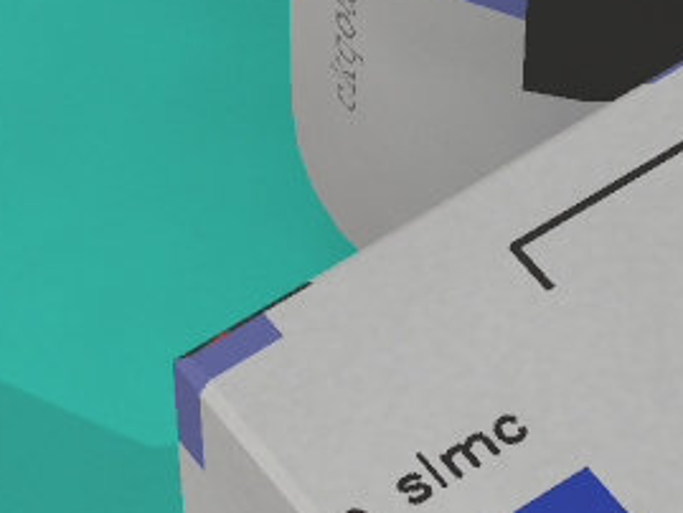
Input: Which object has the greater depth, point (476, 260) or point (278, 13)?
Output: Point (278, 13)
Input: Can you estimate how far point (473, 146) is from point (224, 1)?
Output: Around 7.3 cm
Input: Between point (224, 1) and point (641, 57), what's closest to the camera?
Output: Point (641, 57)
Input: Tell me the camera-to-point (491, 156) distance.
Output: Around 45.8 cm
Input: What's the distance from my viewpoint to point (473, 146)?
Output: Around 45.8 cm
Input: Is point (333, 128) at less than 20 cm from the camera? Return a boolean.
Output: False
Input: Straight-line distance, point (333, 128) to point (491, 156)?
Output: Around 2.8 cm
